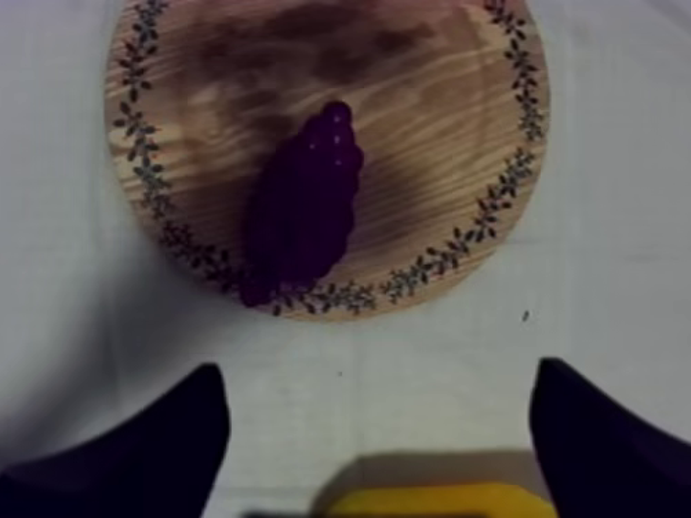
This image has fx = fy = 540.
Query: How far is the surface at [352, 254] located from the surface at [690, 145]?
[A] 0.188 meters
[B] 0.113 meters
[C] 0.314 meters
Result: [C] 0.314 meters
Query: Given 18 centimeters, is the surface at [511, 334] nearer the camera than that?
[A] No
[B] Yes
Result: [A] No
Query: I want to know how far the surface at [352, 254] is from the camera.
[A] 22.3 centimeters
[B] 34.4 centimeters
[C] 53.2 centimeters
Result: [B] 34.4 centimeters
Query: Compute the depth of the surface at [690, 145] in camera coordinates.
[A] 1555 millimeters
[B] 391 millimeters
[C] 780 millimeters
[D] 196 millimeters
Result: [B] 391 millimeters
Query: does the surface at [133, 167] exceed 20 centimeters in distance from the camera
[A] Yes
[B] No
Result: [A] Yes
